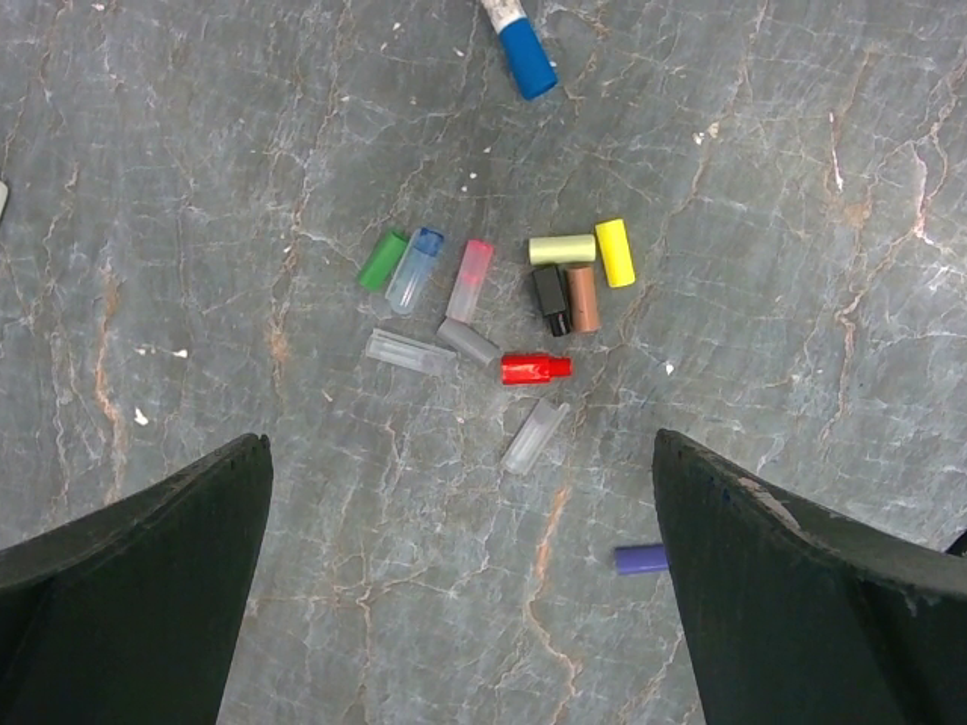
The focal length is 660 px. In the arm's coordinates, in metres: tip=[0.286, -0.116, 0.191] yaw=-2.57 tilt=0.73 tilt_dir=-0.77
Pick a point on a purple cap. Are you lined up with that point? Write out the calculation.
Purple cap: at (638, 559)
Spot straight below the gripper: (533, 339)
Offset right in the image ≈ 0.055 m
Offset up in the image ≈ -0.111 m
Image right, in the arm's axes = (cos(yaw), sin(yaw)) = (cos(-2.57), sin(-2.57)) = (-0.841, -0.541)
Image up, in the arm's axes = (-sin(yaw), cos(yaw)) = (0.541, -0.841)
Move = offset right · image right + offset up · image up = 0.055 · (-0.841, -0.541) + (-0.111) · (0.541, -0.841) = (-0.106, 0.064) m
New position = tip + move = (0.286, -0.116) + (-0.106, 0.064) = (0.180, -0.052) m
Distance to move = √((-0.106)² + 0.064²) = 0.124 m
Lined up (within 0.02 m)? 0.124 ≥ 0.02, so no
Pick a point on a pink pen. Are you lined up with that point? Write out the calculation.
Pink pen: at (478, 256)
Spot straight below the gripper: (533, 339)
Offset right in the image ≈ -0.026 m
Offset up in the image ≈ 0.041 m
Image right, in the arm's axes = (cos(yaw), sin(yaw)) = (cos(-2.57), sin(-2.57)) = (-0.841, -0.541)
Image up, in the arm's axes = (-sin(yaw), cos(yaw)) = (0.541, -0.841)
Move = offset right · image right + offset up · image up = -0.026 · (-0.841, -0.541) + 0.041 · (0.541, -0.841) = (0.044, -0.020) m
New position = tip + move = (0.286, -0.116) + (0.044, -0.020) = (0.330, -0.136) m
Distance to move = √(0.044² + (-0.020)²) = 0.048 m
Lined up (within 0.02 m)? 0.048 ≥ 0.02, so no
